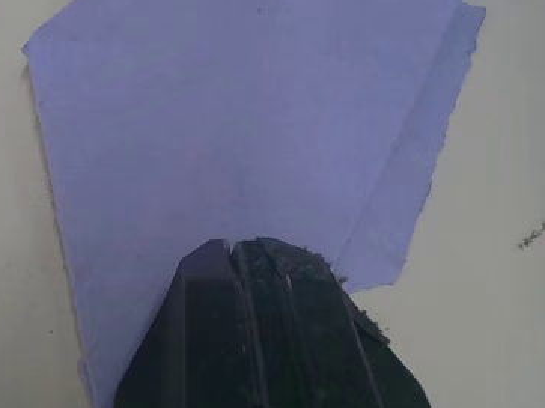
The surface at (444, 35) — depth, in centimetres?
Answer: 13.6 centimetres.
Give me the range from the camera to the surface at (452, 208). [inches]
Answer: 4.7 inches.
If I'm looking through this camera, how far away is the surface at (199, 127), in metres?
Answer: 0.108 metres.
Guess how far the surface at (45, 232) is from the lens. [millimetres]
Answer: 102 millimetres.
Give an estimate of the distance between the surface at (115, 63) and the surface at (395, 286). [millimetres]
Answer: 67 millimetres.
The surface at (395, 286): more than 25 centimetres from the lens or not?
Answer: Nope.
